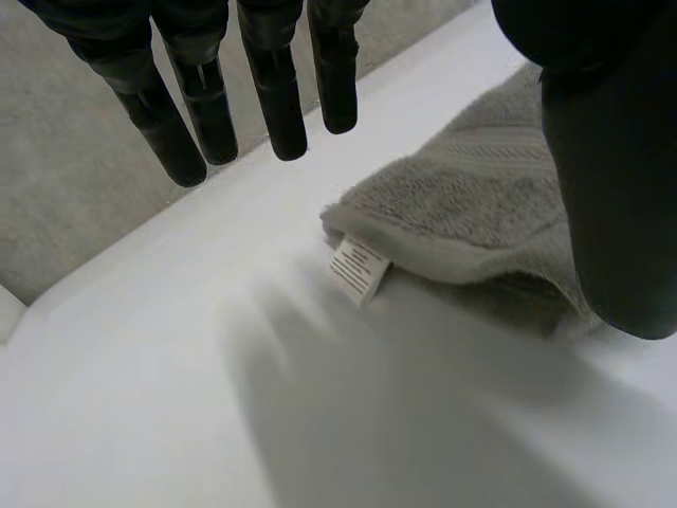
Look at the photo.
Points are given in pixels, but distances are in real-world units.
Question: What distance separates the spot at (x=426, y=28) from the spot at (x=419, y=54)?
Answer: About 0.121 m.

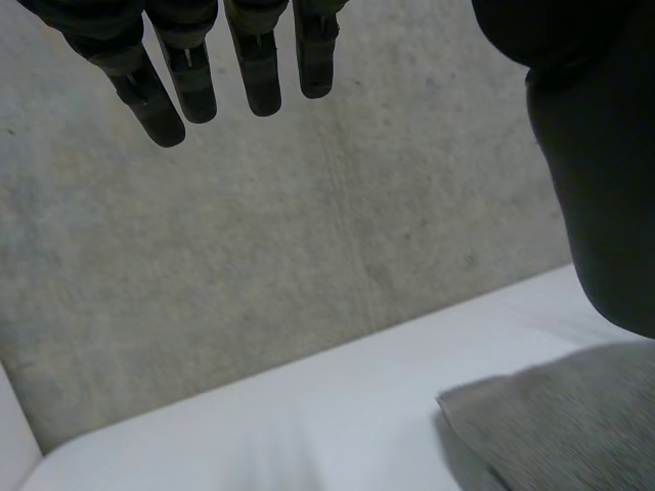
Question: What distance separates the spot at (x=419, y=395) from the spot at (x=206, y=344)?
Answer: About 0.350 m.

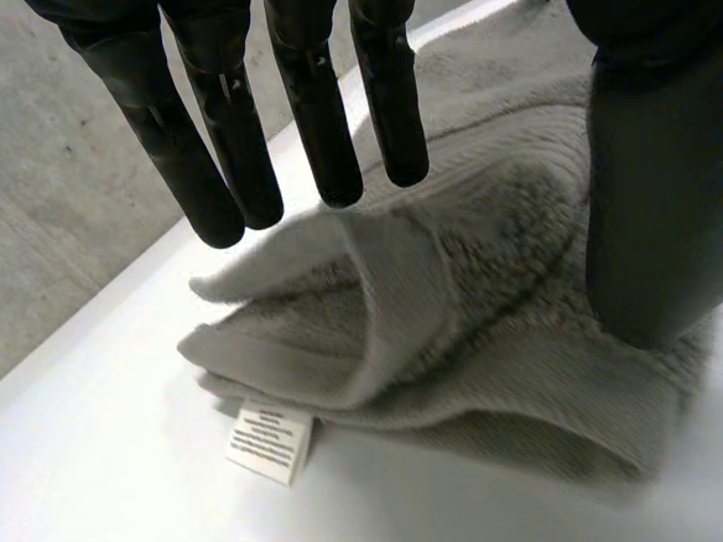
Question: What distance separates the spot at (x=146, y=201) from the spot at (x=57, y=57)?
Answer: About 0.195 m.

